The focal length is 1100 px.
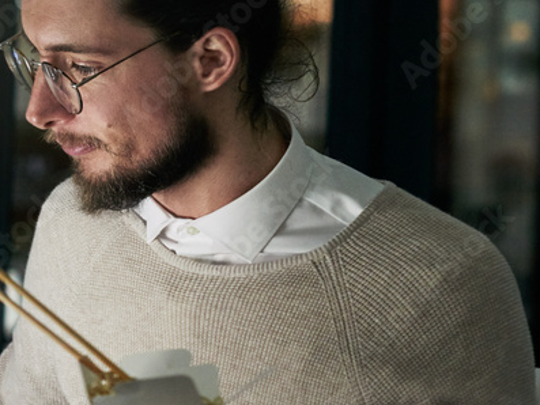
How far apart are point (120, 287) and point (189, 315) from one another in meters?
0.13

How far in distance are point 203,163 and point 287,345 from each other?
0.29 metres

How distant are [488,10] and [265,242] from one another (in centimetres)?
251

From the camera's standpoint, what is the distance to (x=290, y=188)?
1.41 metres

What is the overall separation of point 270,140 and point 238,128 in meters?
0.05

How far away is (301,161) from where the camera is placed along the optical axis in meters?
1.44

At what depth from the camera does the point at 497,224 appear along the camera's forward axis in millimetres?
3566

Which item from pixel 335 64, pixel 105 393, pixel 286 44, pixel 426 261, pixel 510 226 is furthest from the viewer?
pixel 510 226

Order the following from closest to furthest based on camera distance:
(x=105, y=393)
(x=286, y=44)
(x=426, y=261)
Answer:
1. (x=105, y=393)
2. (x=426, y=261)
3. (x=286, y=44)

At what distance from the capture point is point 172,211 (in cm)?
148

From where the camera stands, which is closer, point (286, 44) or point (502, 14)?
point (286, 44)

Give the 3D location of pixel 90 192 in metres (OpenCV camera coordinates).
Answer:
(-0.25, -0.01, 1.50)

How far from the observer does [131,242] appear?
4.85 feet

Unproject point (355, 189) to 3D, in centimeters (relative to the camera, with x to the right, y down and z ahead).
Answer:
(11, -2, 143)

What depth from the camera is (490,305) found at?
1309 mm

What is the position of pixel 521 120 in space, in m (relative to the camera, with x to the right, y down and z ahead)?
(0.78, -0.25, 3.64)

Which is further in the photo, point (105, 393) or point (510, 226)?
point (510, 226)

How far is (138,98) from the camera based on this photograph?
4.79 ft

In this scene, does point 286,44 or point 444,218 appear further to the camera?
point 286,44

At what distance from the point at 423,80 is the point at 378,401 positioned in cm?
137

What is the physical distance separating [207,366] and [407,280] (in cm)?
50

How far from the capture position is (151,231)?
1.46m

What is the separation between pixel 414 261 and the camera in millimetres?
1330
